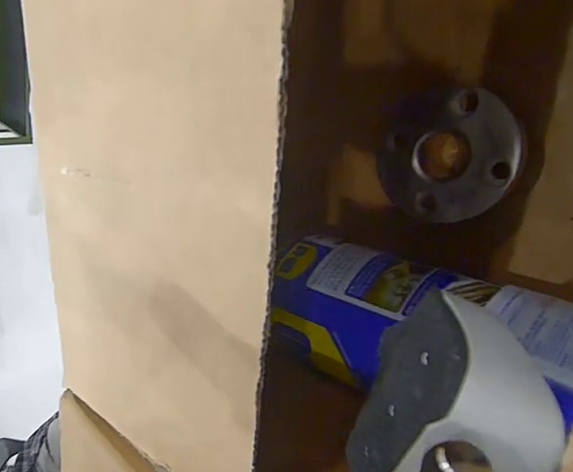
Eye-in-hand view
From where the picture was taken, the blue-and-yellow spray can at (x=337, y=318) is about 20.5 centimetres away.
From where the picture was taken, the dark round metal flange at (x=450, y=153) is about 21.3 centimetres away.
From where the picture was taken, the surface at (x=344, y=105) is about 25.2 centimetres away.
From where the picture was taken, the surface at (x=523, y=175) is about 21.5 centimetres away.
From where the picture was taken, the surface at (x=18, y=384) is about 265.4 centimetres away.
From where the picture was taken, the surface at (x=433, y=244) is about 23.8 centimetres away.
